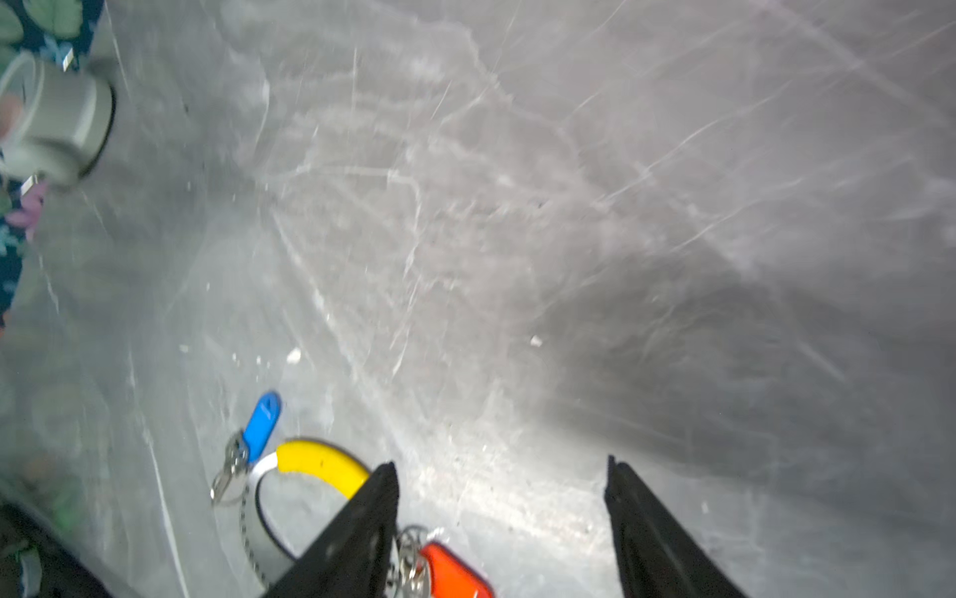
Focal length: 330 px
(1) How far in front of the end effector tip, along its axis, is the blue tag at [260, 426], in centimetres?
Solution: around 11.0 centimetres
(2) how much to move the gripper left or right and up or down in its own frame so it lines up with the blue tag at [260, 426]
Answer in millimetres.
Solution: 168 millimetres left, 100 millimetres down
